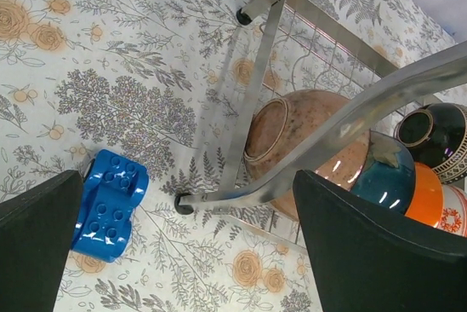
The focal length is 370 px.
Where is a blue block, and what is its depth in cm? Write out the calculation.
Position in the image: (116, 179)
Endpoints: (91, 255), (124, 158)
Apparent span = √((124 − 91)² + (255 − 158)²) = 102 px
Actual span ≈ 9.3 cm
Distance = focal length × actual span / apparent span = 370 × 9.3 / 102 = 33.7 cm
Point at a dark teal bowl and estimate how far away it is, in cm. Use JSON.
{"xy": [384, 185], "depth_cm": 32.8}
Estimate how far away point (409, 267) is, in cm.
7.1
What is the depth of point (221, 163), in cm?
42.7
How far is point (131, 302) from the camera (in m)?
0.349
